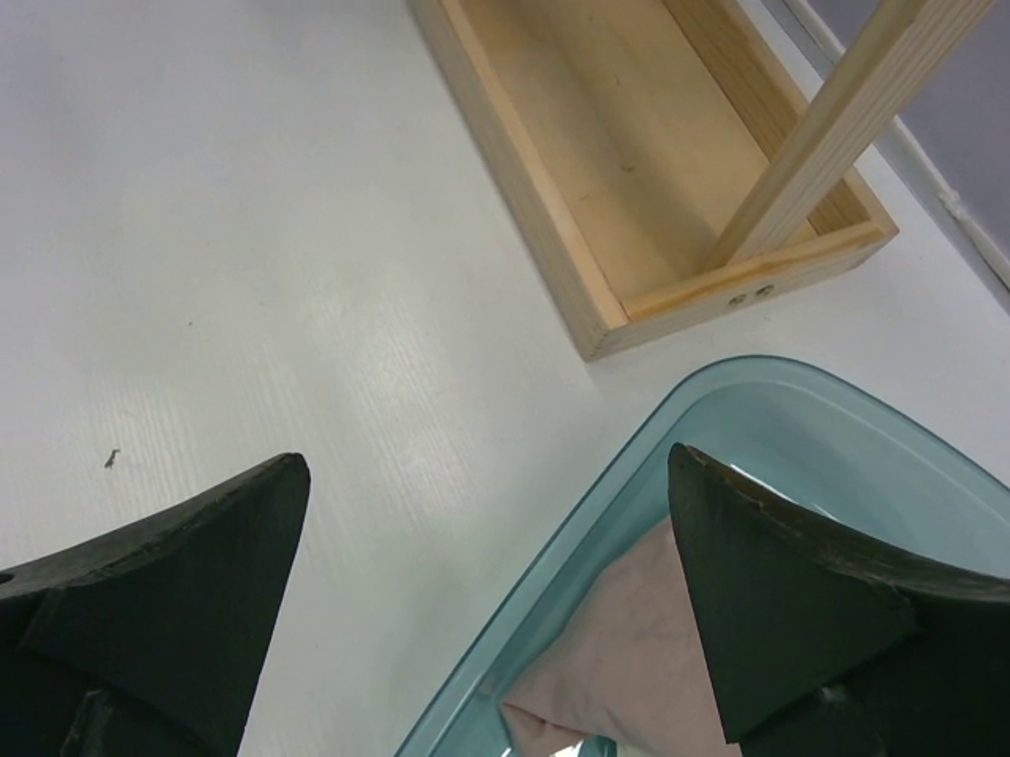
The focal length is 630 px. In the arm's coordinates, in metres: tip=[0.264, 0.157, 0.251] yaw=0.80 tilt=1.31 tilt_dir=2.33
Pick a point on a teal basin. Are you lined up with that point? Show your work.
Teal basin: pixel (632, 459)
Where the gripper would land if it went straight down: (437, 584)
Offset right in the picture ≈ 0.099 m
Offset up in the picture ≈ 0.057 m
Picture right, in the arm's axes = (cos(yaw), sin(yaw)) = (cos(0.80), sin(0.80)) = (0.697, 0.717)
Picture up, in the arm's axes = (-sin(yaw), cos(yaw)) = (-0.717, 0.697)
Move = offset right · picture right + offset up · picture up = 0.099 · (0.697, 0.717) + 0.057 · (-0.717, 0.697) = (0.028, 0.111) m
Goal = tip + move = (0.264, 0.157) + (0.028, 0.111) = (0.292, 0.268) m
Length of the move = √(0.028² + 0.111²) = 0.114 m
Lined up (within 0.02 m)? 0.114 ≥ 0.02, so no
